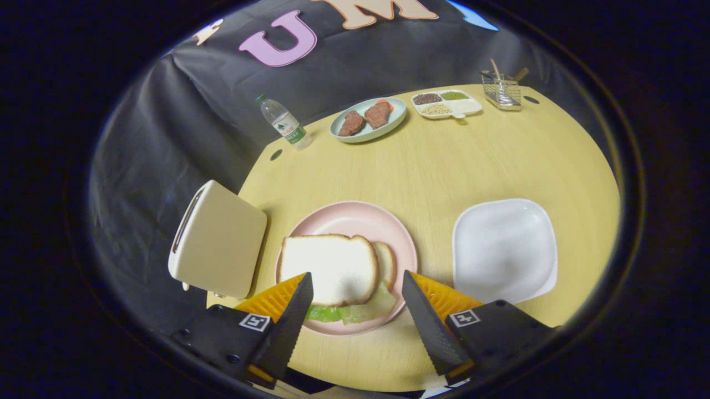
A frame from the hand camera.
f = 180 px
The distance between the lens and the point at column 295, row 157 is 50 centimeters.
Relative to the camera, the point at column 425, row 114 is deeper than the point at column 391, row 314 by 17 centimeters.
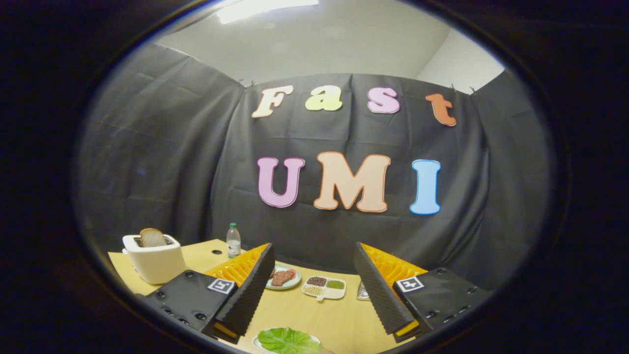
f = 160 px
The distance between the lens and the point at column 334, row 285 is 50 centimeters.
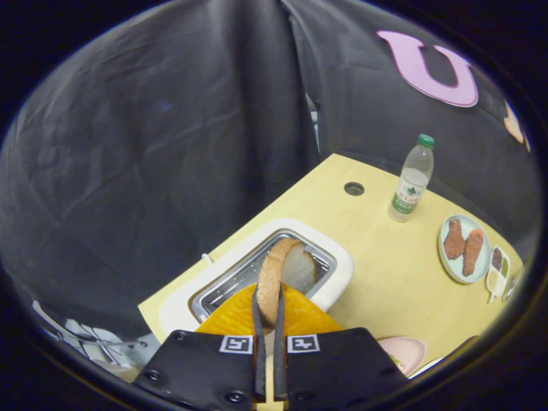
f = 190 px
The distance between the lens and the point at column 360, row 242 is 35 centimeters.
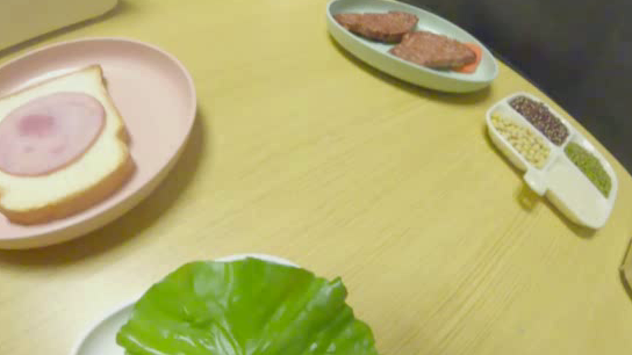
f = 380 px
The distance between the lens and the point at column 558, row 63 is 49 centimeters.
